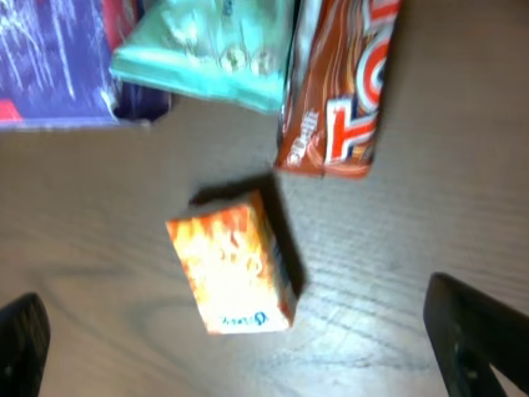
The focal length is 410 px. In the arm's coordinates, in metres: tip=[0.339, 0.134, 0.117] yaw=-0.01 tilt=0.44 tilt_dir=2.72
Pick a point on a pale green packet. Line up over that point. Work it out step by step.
Pale green packet: at (206, 48)
Where the gripper would land: (324, 180)
Offset right in the picture ≈ -0.043 m
Offset up in the picture ≈ 0.065 m
Picture right, in the arm's axes = (cos(yaw), sin(yaw)) = (cos(-0.01), sin(-0.01)) = (1.000, -0.010)
Picture up, in the arm's axes = (-sin(yaw), cos(yaw)) = (0.010, 1.000)
Move = offset right * picture right + offset up * picture up = -0.043 * (1.000, -0.010) + 0.065 * (0.010, 1.000) = (-0.042, 0.065) m
Goal = tip + move = (0.339, 0.134) + (-0.042, 0.065) = (0.297, 0.199) m
Length of the move = sqrt((-0.042)^2 + 0.065^2) = 0.077 m
Lined up before the move (within 0.02 m)? 0.077 >= 0.02, so no
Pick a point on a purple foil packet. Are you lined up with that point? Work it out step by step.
Purple foil packet: at (34, 9)
Where the gripper would land: (324, 180)
Offset right in the picture ≈ -0.121 m
Offset up in the picture ≈ 0.082 m
Picture right, in the arm's axes = (cos(yaw), sin(yaw)) = (cos(-0.01), sin(-0.01)) = (1.000, -0.010)
Picture up, in the arm's axes = (-sin(yaw), cos(yaw)) = (0.010, 1.000)
Move = offset right * picture right + offset up * picture up = -0.121 * (1.000, -0.010) + 0.082 * (0.010, 1.000) = (-0.120, 0.083) m
Goal = tip + move = (0.339, 0.134) + (-0.120, 0.083) = (0.219, 0.217) m
Length of the move = sqrt((-0.120)^2 + 0.083^2) = 0.146 m
Lined up (within 0.02 m)? 0.146 >= 0.02, so no
